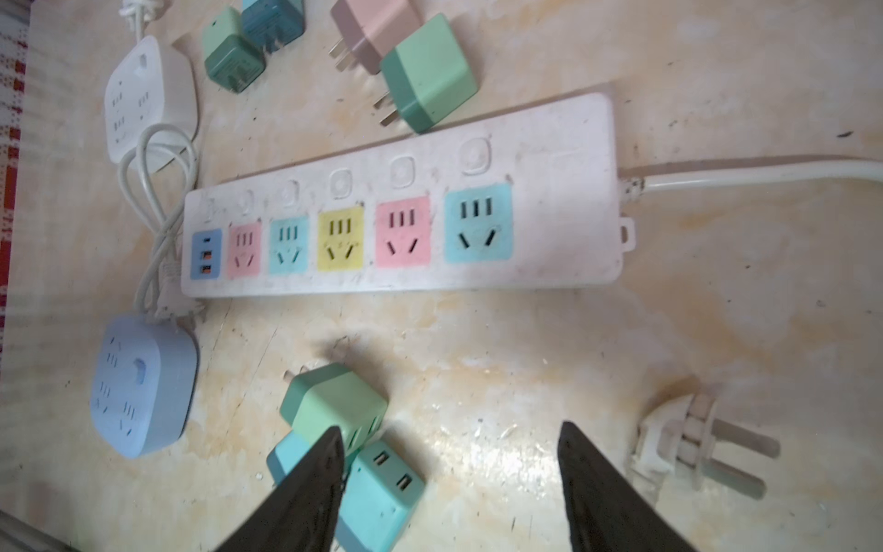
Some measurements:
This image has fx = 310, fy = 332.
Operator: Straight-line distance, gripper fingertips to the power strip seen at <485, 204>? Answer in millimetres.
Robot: 99
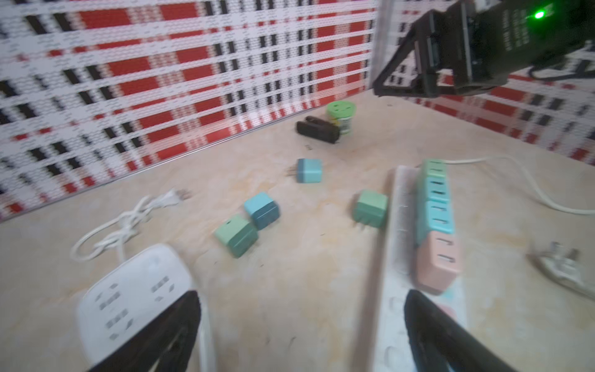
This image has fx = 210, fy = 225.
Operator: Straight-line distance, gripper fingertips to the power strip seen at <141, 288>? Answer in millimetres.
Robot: 229
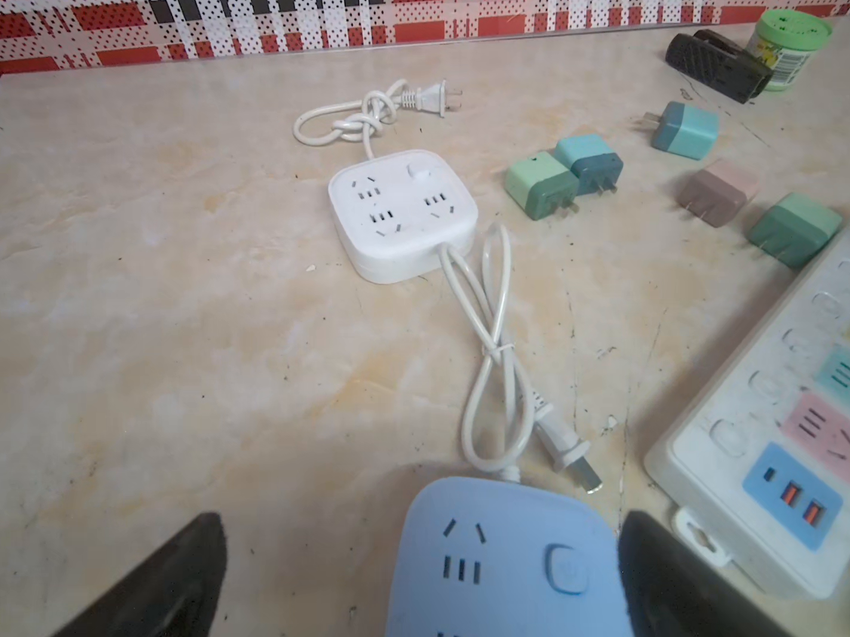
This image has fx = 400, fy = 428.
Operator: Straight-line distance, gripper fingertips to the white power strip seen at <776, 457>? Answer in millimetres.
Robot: 206
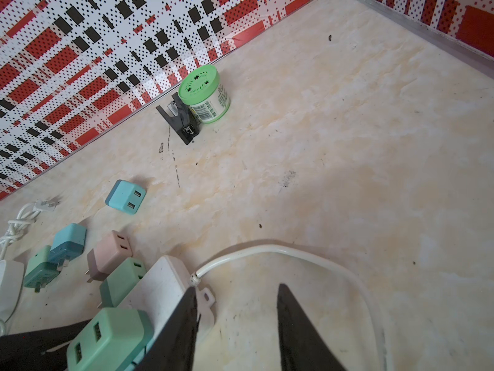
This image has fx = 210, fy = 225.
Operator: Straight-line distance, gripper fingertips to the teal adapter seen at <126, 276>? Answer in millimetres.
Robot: 186
